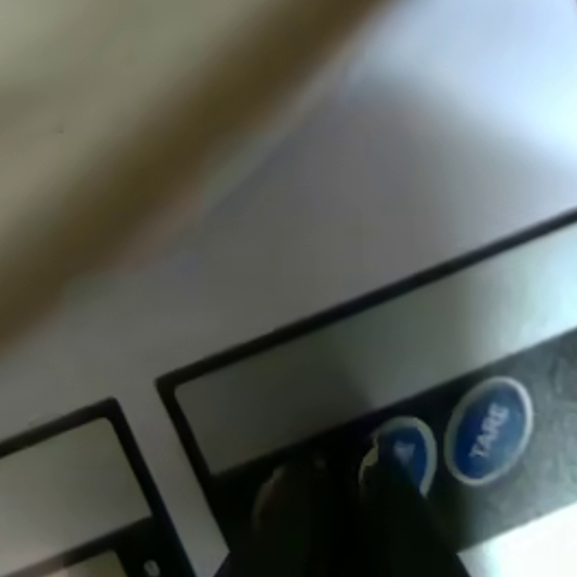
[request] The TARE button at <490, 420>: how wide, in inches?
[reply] 0.4 in
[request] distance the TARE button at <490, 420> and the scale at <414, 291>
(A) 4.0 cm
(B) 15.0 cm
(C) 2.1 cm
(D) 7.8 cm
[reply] (C) 2.1 cm
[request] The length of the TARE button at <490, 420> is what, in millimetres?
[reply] 16 mm
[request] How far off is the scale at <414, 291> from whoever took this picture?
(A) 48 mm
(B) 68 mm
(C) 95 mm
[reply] (C) 95 mm
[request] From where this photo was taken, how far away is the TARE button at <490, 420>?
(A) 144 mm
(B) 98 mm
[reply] (B) 98 mm
